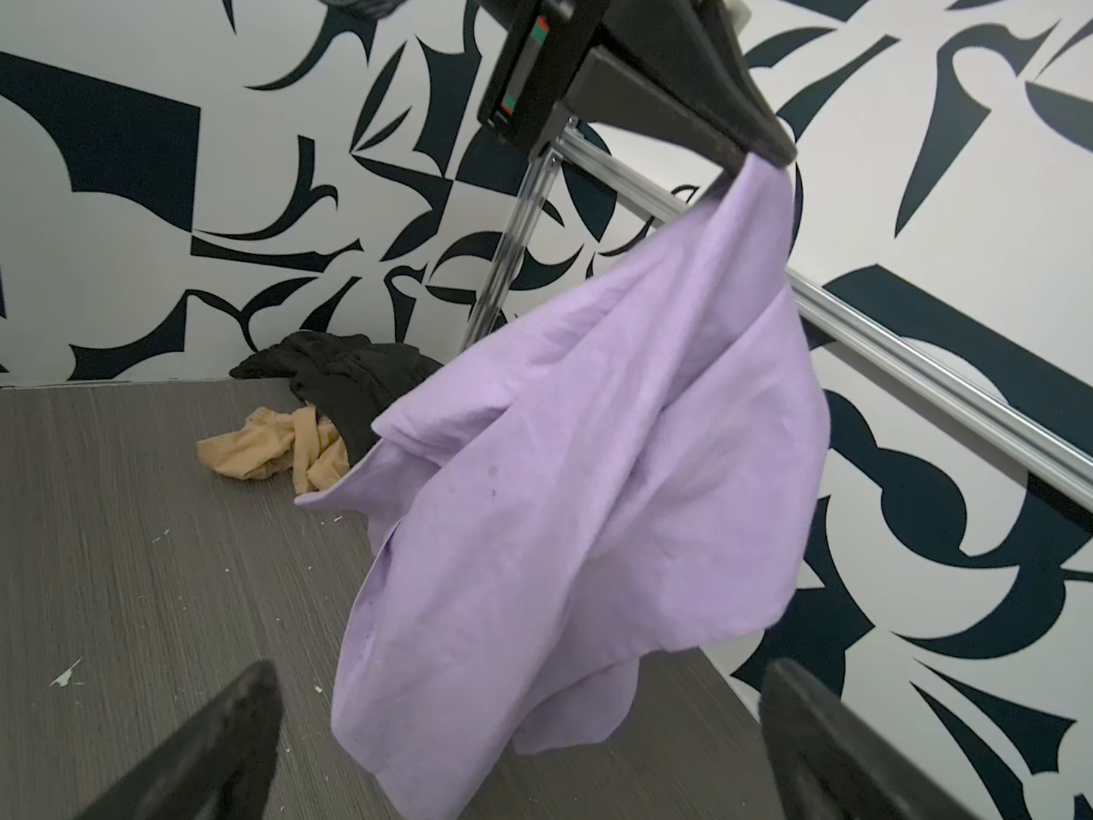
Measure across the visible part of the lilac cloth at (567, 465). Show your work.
True size ≈ 15.4 cm
Opposite edges: (483, 341), (690, 646)
Size in pixels = √((690 − 483)² + (646 − 341)²) = 369 px
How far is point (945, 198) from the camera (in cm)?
47.1
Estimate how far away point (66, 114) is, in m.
0.48
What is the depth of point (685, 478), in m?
0.20
